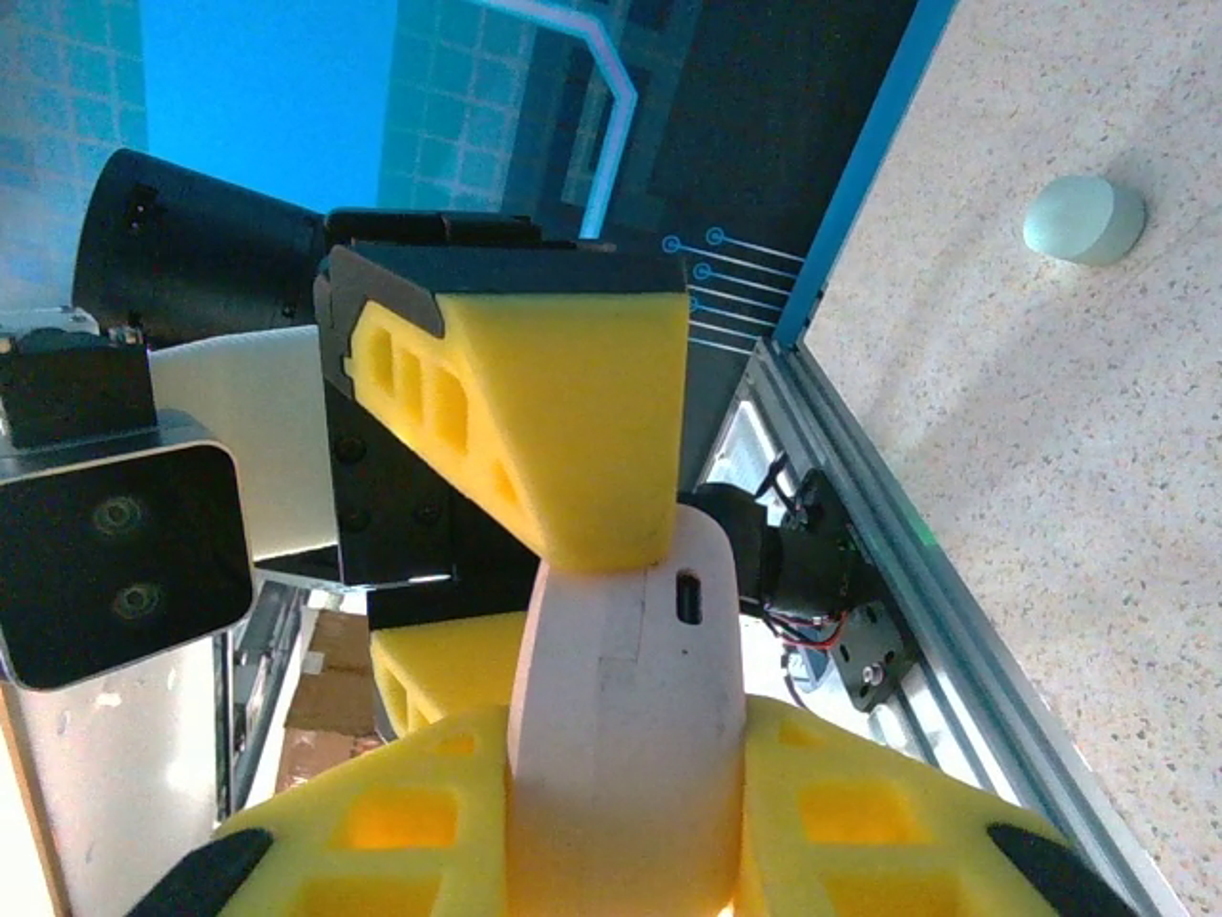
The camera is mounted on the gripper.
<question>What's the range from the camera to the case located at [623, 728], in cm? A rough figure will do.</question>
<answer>8 cm.</answer>
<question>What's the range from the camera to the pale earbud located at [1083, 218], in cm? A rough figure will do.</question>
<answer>37 cm.</answer>
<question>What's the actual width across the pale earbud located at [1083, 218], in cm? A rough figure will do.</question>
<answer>6 cm.</answer>
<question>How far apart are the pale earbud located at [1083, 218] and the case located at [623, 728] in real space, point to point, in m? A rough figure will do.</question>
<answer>0.40 m.</answer>
